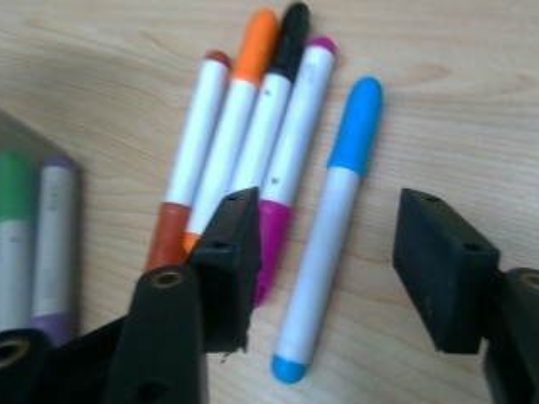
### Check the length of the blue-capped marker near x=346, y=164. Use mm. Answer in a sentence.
The true length of the blue-capped marker near x=346, y=164, not its pixel size, is 135 millimeters.

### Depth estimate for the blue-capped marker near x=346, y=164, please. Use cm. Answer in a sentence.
From where the picture was taken, the blue-capped marker near x=346, y=164 is about 15.8 centimeters away.

